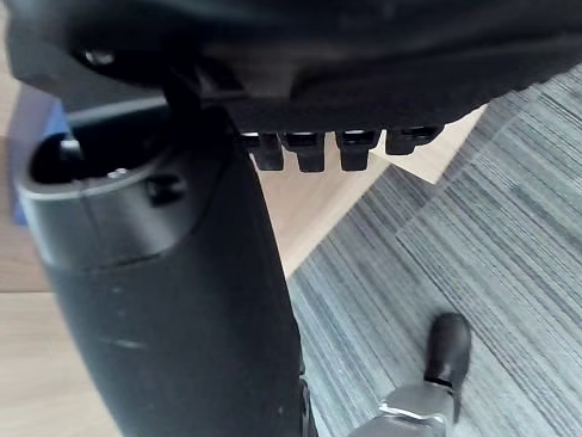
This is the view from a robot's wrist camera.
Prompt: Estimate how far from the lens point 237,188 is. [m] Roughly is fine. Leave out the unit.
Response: 0.06

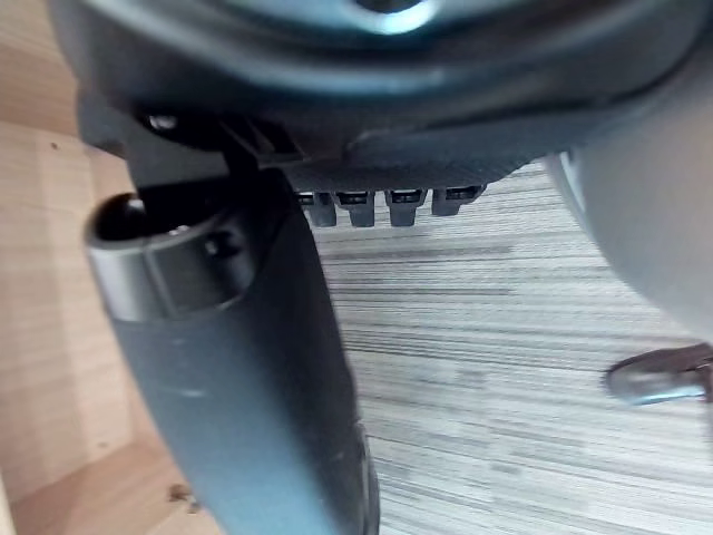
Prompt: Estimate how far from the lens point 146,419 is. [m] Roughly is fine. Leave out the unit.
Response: 0.83

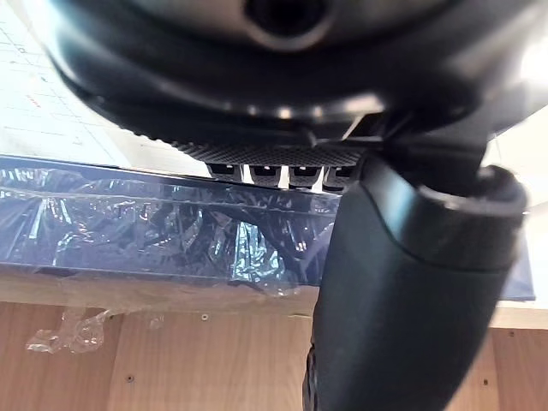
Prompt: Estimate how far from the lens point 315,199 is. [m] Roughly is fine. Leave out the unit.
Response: 0.11

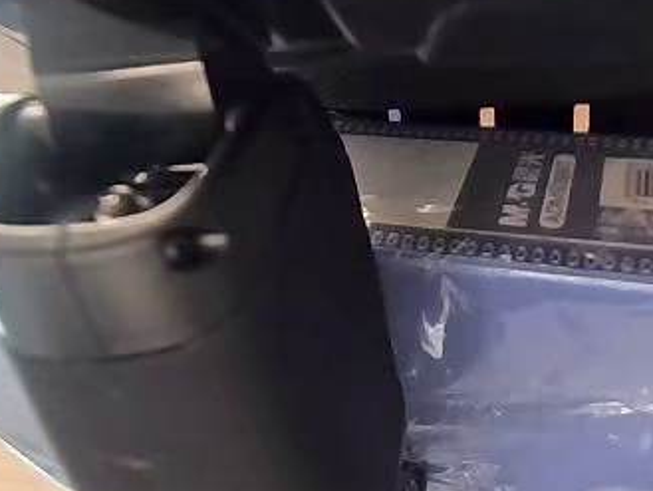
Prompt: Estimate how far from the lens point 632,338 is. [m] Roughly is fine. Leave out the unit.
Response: 0.07

